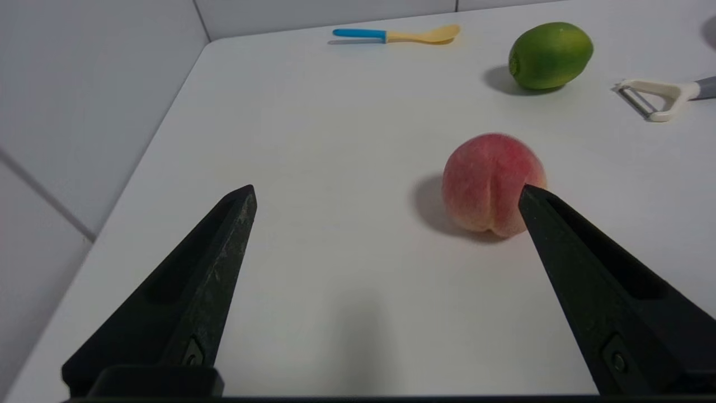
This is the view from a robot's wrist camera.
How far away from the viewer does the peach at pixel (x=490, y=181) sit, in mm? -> It's roughly 235 millimetres from the lens.
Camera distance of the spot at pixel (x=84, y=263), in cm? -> It's roughly 29.7 centimetres from the lens.
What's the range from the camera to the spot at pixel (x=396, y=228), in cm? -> Around 29.2 centimetres.
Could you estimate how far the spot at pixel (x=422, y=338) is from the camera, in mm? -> Around 234 millimetres.
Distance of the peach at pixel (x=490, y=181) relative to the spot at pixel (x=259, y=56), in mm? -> ~398 millimetres
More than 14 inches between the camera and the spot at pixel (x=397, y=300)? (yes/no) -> No
